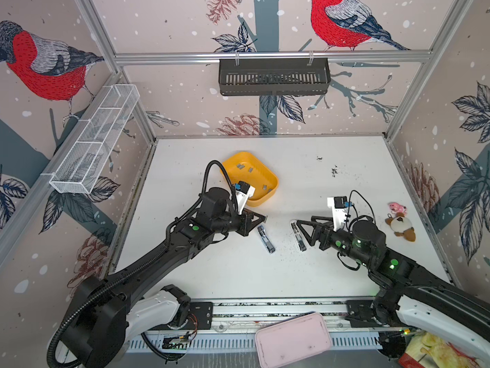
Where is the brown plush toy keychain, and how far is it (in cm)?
(396, 220), 91.6 cm
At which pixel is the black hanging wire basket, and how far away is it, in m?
(258, 77), 1.074 m
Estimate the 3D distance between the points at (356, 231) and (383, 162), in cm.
66.6
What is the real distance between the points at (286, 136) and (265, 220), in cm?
59.5
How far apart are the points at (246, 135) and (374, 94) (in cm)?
62.2
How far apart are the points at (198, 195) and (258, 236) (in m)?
0.360
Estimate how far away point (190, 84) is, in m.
1.071
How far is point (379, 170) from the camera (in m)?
1.101
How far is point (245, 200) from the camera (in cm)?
72.2
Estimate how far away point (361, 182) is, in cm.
105.4
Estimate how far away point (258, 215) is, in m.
0.767
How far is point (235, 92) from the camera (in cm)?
93.1
